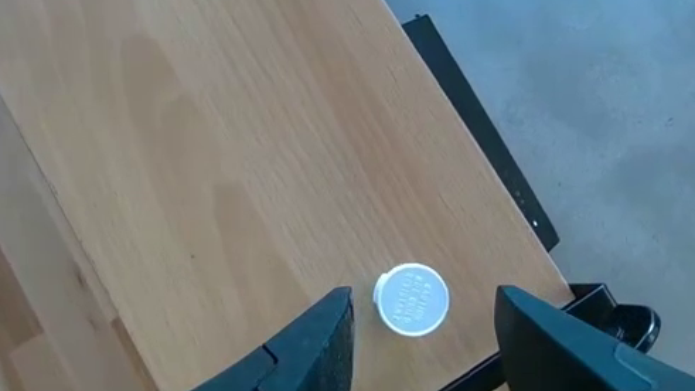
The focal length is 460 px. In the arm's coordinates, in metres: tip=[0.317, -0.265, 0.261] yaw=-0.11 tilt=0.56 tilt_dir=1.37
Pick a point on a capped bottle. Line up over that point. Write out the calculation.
Capped bottle: pixel (411, 299)
Going straight down, the gripper lands at: (409, 307)
Error right in the image ~ 0.001 m
Error up in the image ~ 0.002 m
Image right, in the arm's axes = (cos(yaw), sin(yaw)) = (cos(-0.11), sin(-0.11)) = (0.994, -0.110)
Image up, in the arm's axes = (-sin(yaw), cos(yaw)) = (0.110, 0.994)
Move = error right * image right + error up * image up = 0.001 * (0.994, -0.110) + 0.002 * (0.110, 0.994) = (0.001, 0.002) m
New position = tip + move = (0.317, -0.265) + (0.001, 0.002) = (0.318, -0.263) m
Length of the move = sqrt(0.001**2 + 0.002**2) = 0.002 m
Lined up to begin with (within 0.02 m)? 0.002 < 0.02, so yes
